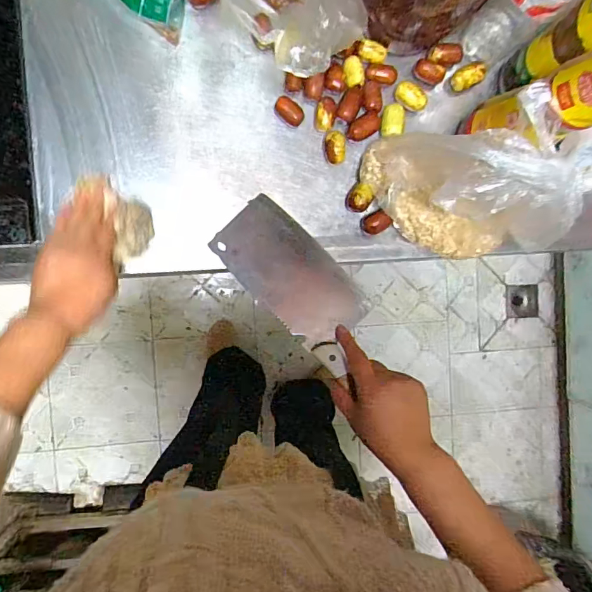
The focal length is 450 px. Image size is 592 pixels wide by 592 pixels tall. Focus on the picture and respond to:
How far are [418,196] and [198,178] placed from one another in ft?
0.866

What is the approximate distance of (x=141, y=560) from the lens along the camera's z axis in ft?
0.779

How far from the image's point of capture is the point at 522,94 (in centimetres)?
41.0

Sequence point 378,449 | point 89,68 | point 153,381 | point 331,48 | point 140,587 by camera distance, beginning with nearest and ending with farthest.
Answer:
point 140,587 < point 331,48 < point 378,449 < point 89,68 < point 153,381

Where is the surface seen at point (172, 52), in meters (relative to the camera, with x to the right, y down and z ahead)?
(-0.146, -0.289, 0.524)

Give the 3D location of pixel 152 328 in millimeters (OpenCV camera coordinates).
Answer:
(-403, 91, 1242)

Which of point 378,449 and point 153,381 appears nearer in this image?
point 378,449

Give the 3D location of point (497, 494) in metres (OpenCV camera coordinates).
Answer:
(0.637, 0.628, 1.437)

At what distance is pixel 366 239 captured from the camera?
57.2 centimetres

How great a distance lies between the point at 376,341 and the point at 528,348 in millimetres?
489

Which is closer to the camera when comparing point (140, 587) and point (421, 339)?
point (140, 587)

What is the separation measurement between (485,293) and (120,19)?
3.924 feet

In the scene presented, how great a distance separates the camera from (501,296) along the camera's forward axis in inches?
54.37

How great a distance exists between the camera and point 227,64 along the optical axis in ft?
1.739

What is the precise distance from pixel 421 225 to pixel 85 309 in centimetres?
39.3

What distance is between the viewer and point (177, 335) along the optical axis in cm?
126.2

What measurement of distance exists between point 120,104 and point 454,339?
3.781 feet

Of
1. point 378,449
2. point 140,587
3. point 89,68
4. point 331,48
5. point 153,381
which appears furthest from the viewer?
point 153,381

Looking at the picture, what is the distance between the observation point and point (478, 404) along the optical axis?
139.4cm

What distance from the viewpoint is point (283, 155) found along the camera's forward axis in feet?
1.802

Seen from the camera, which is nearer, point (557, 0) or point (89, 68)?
point (557, 0)

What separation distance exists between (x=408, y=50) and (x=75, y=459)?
1.305 meters

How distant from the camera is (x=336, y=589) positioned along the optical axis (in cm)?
24.8
